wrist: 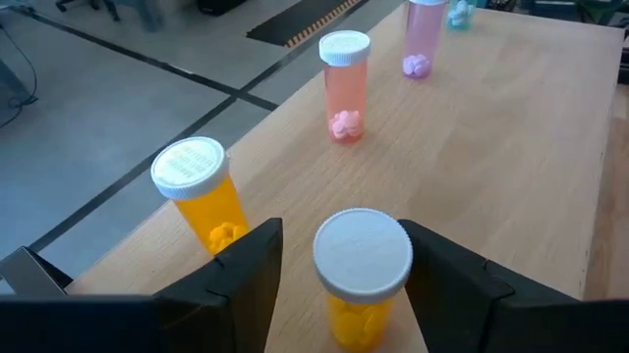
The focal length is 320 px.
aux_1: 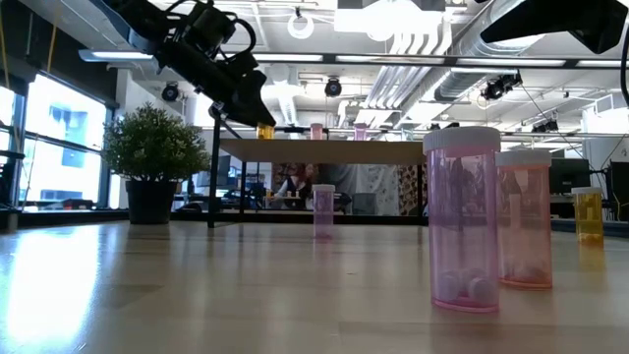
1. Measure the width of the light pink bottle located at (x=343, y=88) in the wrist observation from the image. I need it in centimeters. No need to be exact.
2
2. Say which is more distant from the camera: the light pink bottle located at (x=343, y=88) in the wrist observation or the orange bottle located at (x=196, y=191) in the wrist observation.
light pink bottle
